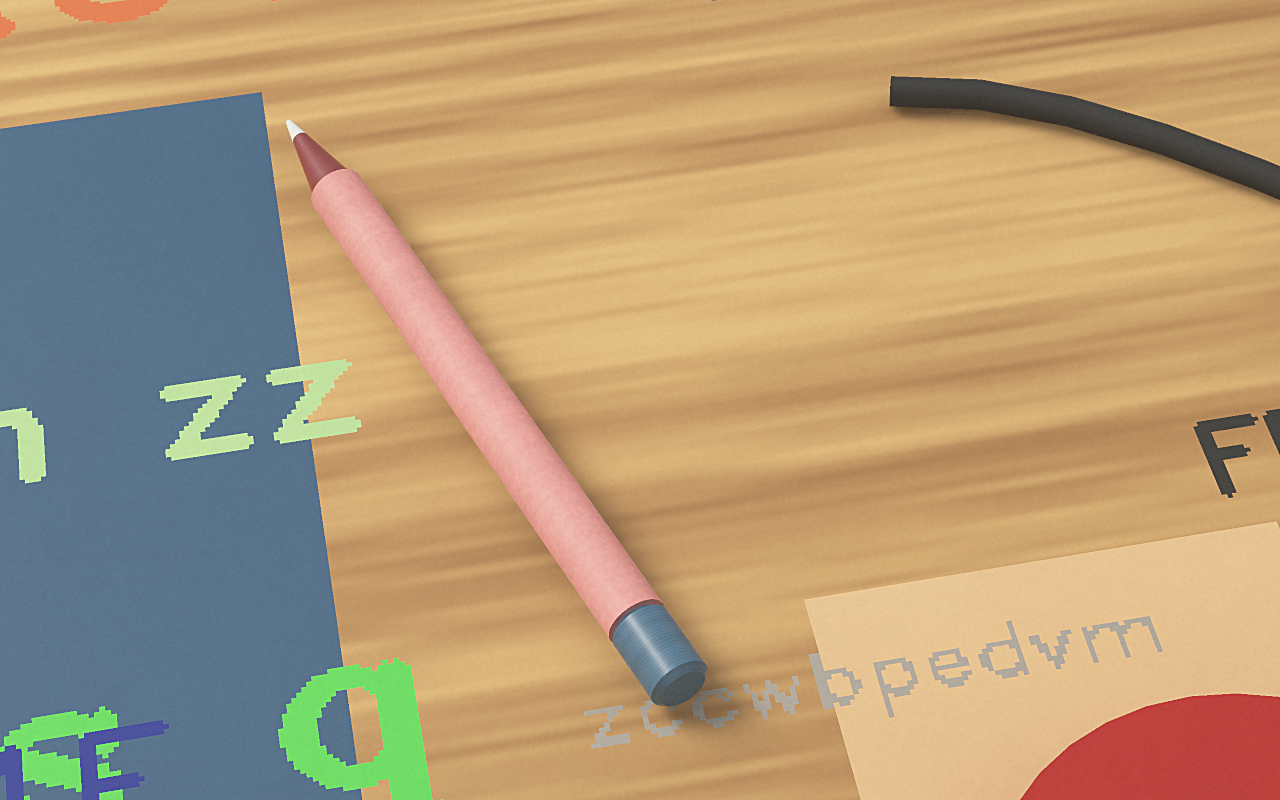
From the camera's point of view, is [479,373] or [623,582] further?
[479,373]

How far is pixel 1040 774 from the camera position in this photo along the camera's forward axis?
1.071 ft

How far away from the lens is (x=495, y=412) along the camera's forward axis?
1.242 feet

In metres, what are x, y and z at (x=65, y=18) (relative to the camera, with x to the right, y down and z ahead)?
(-0.098, -0.065, 0.447)

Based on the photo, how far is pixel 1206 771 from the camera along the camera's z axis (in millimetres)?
326

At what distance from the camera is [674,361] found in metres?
0.396

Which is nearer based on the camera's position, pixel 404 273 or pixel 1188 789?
pixel 1188 789

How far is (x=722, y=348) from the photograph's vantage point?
0.397 meters

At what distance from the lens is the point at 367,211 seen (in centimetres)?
40.5

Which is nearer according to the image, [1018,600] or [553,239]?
[1018,600]

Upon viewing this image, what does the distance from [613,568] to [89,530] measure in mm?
78

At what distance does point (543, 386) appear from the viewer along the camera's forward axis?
39.3 cm

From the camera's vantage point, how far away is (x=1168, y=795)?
0.324 m

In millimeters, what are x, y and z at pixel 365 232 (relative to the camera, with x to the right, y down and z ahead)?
(-42, -26, 402)

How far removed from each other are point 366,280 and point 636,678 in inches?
3.27

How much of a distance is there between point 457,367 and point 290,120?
0.209ft

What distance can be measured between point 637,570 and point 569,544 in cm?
1.0
